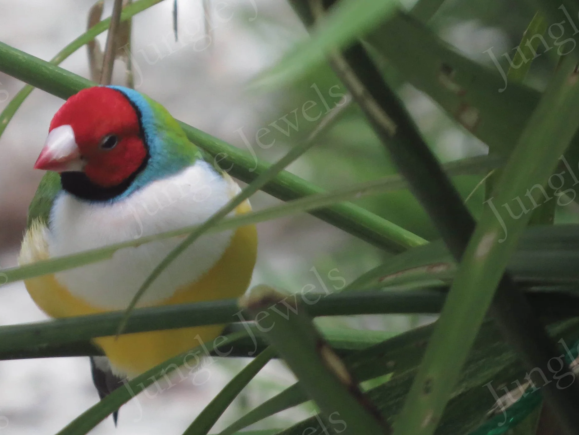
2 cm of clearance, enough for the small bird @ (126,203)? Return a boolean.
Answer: false
